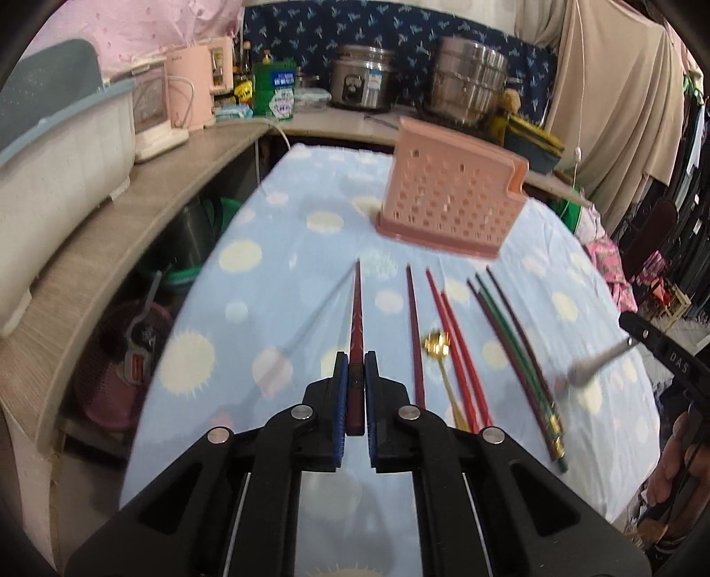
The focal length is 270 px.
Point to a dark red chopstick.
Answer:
(356, 311)

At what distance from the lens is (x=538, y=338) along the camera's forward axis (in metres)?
0.273

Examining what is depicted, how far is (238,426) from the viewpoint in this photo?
17.6 centimetres

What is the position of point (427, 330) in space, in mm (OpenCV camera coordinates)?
(71, 42, 263)

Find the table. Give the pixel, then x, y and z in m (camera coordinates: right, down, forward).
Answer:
(275, 249), at (-0.093, -0.045, 0.307)

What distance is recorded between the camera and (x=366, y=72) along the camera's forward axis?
0.711 metres

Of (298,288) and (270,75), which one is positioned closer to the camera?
(298,288)

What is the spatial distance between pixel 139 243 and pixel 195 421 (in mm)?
201

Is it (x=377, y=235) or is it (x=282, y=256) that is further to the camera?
(x=377, y=235)

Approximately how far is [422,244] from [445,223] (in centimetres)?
4.2

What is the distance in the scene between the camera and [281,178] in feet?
1.390

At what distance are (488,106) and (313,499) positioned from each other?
42.47 inches

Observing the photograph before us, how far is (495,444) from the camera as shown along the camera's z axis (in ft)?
0.185

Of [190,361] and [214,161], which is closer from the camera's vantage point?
[190,361]

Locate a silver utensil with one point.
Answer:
(595, 362)

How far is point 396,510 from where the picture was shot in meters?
0.149

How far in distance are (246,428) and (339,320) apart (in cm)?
12.9

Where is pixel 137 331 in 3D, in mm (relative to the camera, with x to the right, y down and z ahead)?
(-473, 94, 447)

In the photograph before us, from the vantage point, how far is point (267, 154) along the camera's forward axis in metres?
0.736

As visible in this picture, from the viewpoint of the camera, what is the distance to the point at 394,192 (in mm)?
310
